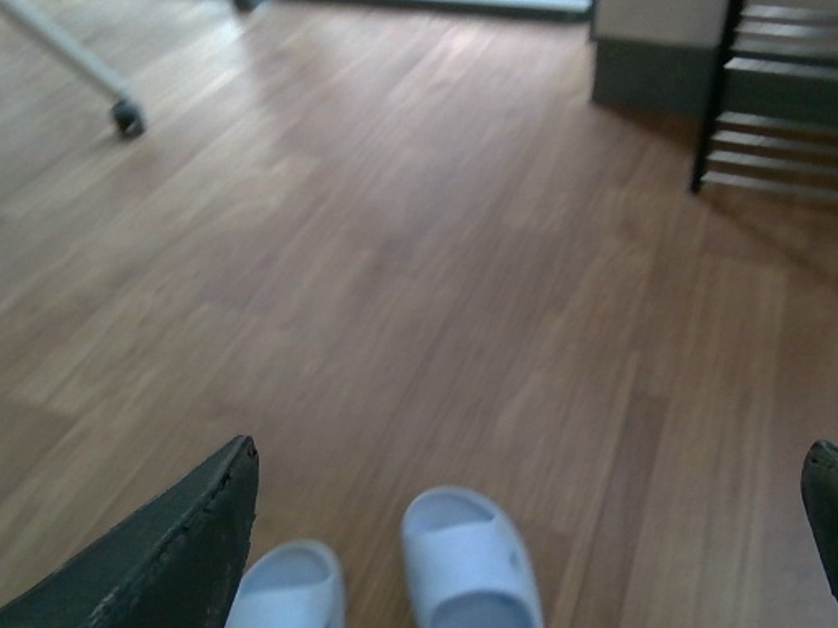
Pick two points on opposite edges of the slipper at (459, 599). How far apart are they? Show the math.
Physical size ≈ 9.8 cm
Edges: (414, 609), (535, 585)
Size in pixels = sqrt((535 - 414)^2 + (609 - 585)^2) = 123 px
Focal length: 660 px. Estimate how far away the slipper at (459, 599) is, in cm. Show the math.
Depth = focal length * physical size / size in pixels = 660 * 9.8 / 123 = 52.6 cm
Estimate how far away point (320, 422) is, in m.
0.689
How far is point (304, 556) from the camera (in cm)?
57.2
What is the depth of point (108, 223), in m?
0.959
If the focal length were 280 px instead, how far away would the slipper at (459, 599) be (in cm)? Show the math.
Depth = focal length * physical size / size in pixels = 280 * 9.8 / 123 = 22.3 cm
